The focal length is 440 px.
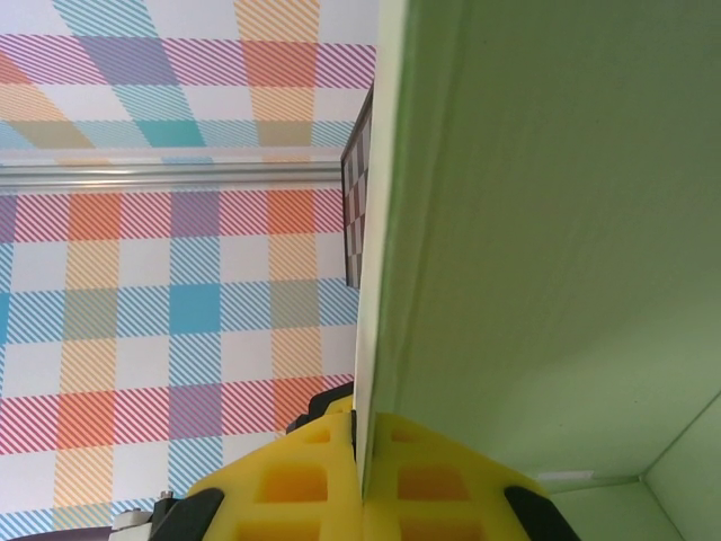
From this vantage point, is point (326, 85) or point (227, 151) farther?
point (227, 151)

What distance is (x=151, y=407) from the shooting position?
0.740m

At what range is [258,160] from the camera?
0.805 metres

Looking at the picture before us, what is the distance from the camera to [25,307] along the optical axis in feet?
2.451

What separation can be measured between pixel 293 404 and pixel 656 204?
72.1 cm

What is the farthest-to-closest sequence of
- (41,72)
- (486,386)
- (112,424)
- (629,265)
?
(112,424), (41,72), (486,386), (629,265)

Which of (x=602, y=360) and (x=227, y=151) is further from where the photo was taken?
(x=227, y=151)

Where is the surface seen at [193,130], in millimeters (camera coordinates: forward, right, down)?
(684, -252, -220)

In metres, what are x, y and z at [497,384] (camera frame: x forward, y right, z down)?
(0.157, 0.050, 0.040)

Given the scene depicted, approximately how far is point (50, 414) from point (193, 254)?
0.347 metres

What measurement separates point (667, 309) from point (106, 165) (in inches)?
33.91

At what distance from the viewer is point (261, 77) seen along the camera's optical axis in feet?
1.857

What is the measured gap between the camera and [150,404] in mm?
741

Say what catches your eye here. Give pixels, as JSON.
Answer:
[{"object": "checkerboard", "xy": [358, 192]}]

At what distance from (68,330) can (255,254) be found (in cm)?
34.0

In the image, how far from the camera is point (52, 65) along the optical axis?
52.0 centimetres

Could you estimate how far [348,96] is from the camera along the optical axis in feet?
2.028

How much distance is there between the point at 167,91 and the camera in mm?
585
